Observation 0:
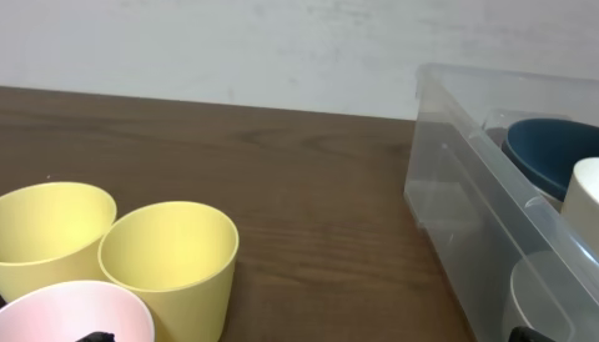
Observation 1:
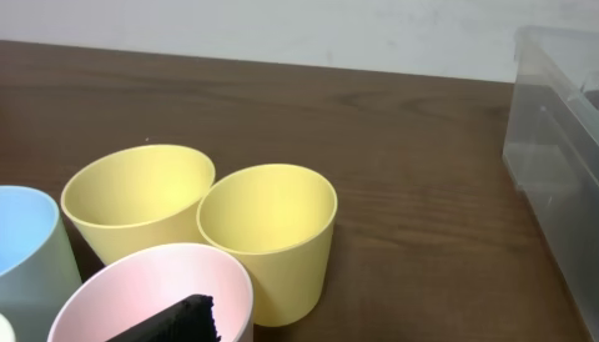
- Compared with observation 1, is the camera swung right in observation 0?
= yes
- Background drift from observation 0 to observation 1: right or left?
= right
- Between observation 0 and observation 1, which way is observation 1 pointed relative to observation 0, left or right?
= left
